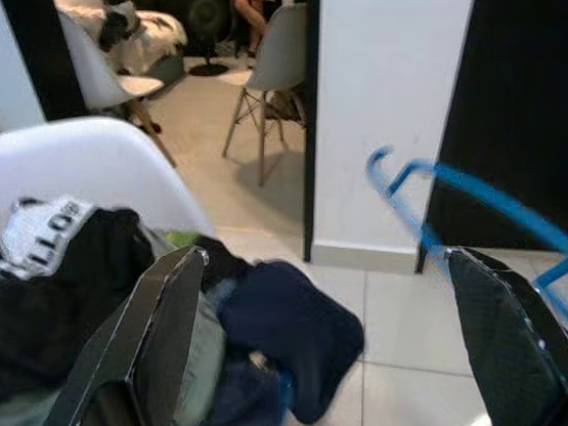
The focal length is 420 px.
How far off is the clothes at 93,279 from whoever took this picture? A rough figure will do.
approx. 0.34 m

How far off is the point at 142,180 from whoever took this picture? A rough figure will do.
approx. 0.49 m

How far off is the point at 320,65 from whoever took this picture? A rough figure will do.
approx. 1.00 m

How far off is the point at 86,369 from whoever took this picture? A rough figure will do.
approx. 0.07 m

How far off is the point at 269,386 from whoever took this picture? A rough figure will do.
approx. 0.28 m

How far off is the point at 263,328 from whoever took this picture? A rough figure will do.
approx. 0.32 m

